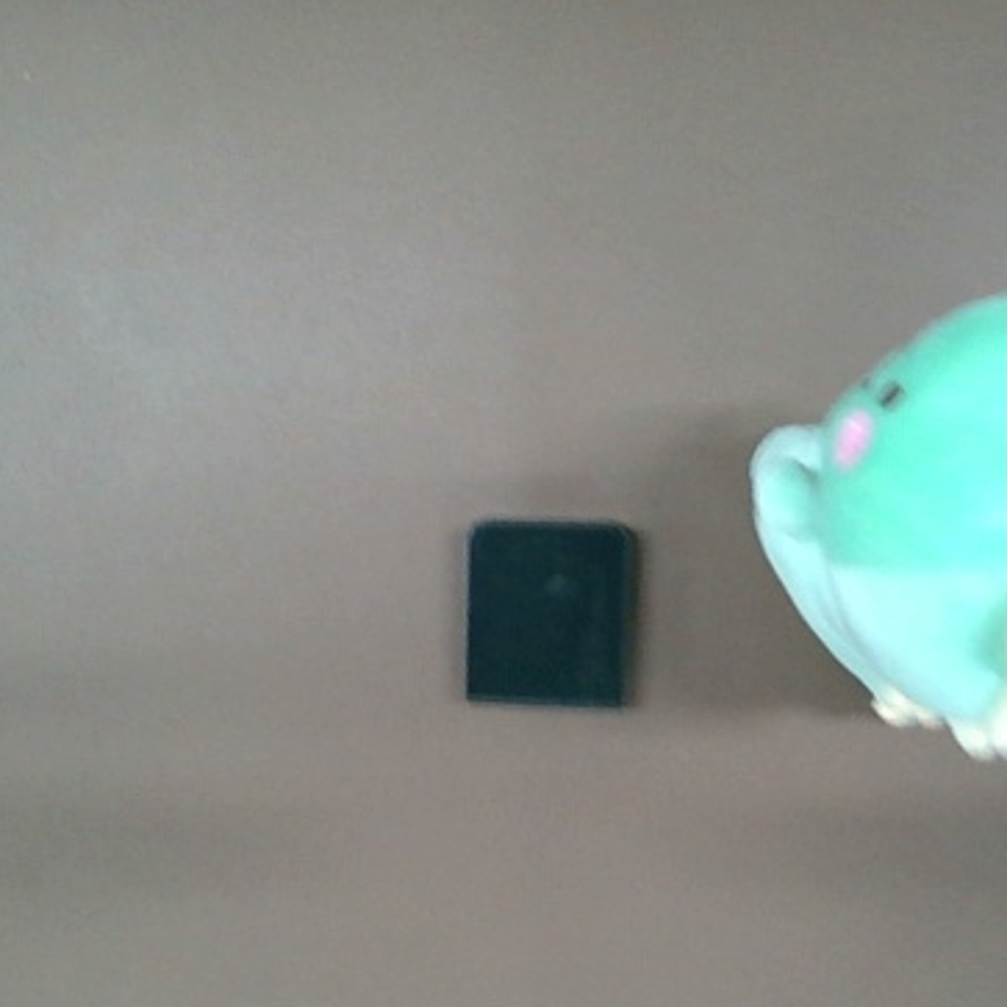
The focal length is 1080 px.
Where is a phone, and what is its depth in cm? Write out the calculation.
Position in the image: (550, 611)
Endpoints: (550, 704), (554, 521)
Size in pixels = sqrt((554 - 550)**2 + (704 - 521)**2) = 183 px
Physical size ~ 8.2 cm
Distance from the camera = focal length * physical size / size in pixels = 1080 * 8.2 / 183 = 48.4 cm
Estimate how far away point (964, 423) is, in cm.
29.3
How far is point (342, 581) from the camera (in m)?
0.50
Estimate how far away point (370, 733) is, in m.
0.51
